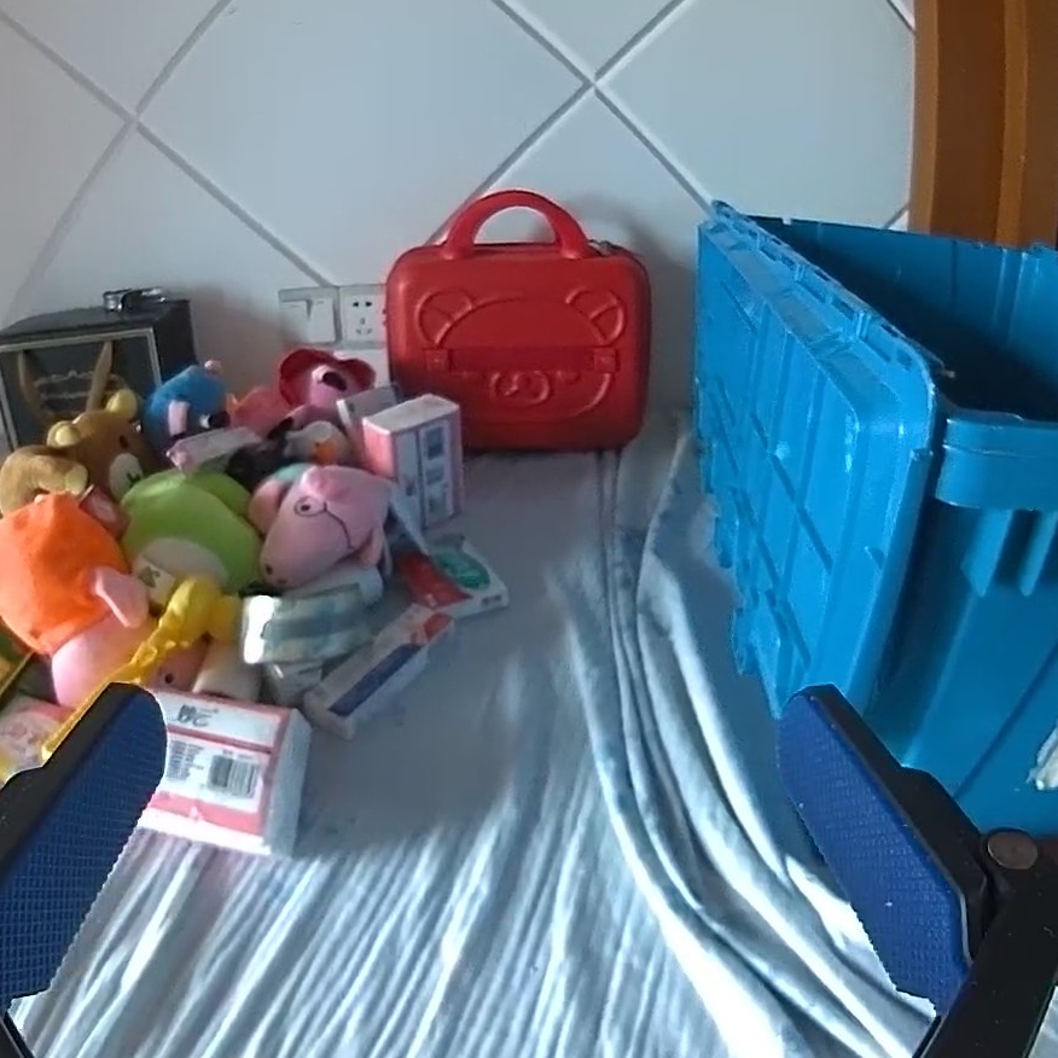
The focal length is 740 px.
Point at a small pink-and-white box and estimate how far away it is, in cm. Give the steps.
Position in the image: (410, 446)
Edge pixels: (364, 463), (460, 461)
Span in the image = √((460 - 364)² + (463 - 461)²) = 96 px
True span ≈ 9.4 cm
Distance = focal length · true span / span in the image = 740 · 9.4 / 96 = 72.5 cm
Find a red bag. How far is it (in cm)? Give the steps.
Position in the image: (530, 337)
Edge pixels: (386, 317), (649, 322)
Span in the image = √((649 - 386)² + (322 - 317)²) = 263 px
True span ≈ 28.8 cm
Distance = focal length · true span / span in the image = 740 · 28.8 / 263 = 81.0 cm
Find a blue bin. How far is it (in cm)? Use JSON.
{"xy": [1027, 505], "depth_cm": 20.6}
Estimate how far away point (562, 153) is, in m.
0.864
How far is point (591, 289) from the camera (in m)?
0.776
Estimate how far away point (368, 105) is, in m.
0.839
